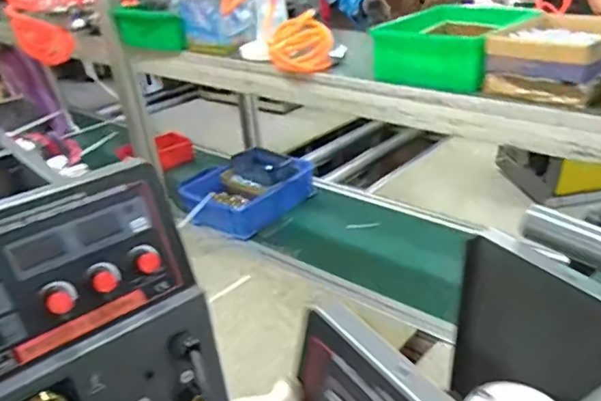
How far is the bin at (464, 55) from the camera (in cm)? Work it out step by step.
Edges: (374, 77), (540, 13)
Actual span ≈ 28.8 cm
Span in pixels = √((540 - 374)² + (77 - 13)²) = 178 px
Focal length ≈ 530 px
Distance from the camera = focal length · actual span / span in pixels = 530 · 28.8 / 178 = 85.8 cm
